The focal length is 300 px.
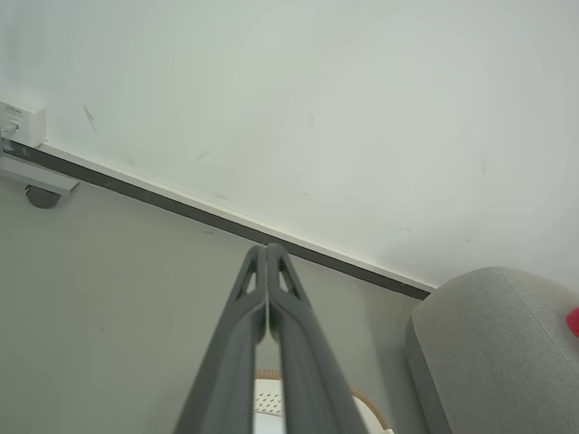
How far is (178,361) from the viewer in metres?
0.501

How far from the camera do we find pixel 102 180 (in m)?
0.719

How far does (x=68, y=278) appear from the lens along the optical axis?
0.518 m

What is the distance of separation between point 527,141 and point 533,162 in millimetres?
63

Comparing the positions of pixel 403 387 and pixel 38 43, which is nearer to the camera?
pixel 38 43

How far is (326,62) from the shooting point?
0.603m

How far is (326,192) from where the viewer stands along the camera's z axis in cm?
77.1

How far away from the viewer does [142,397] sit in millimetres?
431

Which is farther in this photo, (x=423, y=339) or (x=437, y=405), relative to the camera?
(x=423, y=339)

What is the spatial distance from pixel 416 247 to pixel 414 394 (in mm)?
384

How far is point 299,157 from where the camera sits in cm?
71.4

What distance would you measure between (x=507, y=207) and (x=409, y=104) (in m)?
0.410

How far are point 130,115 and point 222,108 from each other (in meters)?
0.213

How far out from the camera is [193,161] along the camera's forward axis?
0.712 m

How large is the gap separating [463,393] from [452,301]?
17.9cm

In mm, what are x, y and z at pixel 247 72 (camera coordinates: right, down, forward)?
(-86, -295, 605)

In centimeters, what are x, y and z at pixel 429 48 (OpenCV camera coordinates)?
(26.8, -32.3, 59.6)

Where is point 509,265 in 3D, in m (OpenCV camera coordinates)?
(0.660, 0.147, 0.929)

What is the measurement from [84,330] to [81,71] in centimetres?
53.0

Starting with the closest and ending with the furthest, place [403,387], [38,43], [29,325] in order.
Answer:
[29,325] < [38,43] < [403,387]

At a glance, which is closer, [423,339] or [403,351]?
[423,339]

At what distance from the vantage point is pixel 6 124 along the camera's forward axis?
589mm

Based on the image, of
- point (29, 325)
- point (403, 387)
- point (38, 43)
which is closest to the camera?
point (29, 325)
